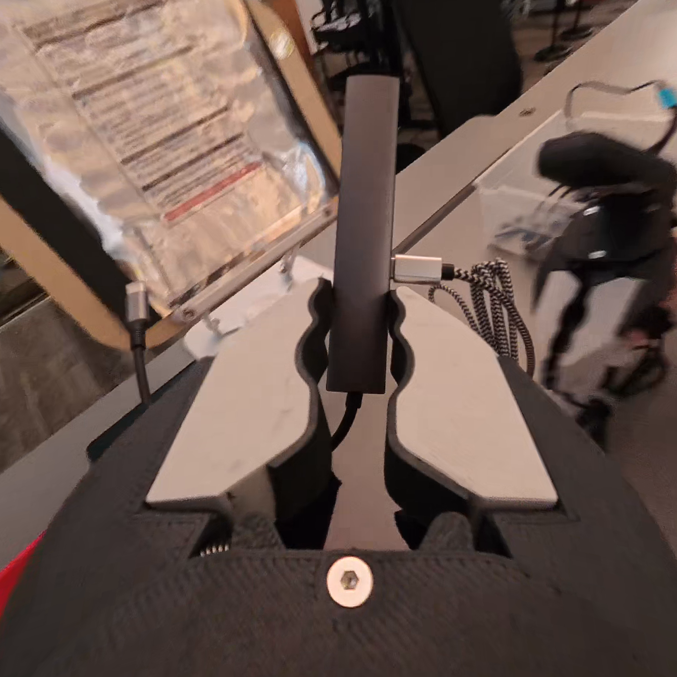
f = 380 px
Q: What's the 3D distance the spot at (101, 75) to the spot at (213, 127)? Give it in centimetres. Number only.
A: 9.5
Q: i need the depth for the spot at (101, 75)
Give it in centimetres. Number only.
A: 32.9
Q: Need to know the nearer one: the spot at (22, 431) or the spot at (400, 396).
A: spot at (400, 396)
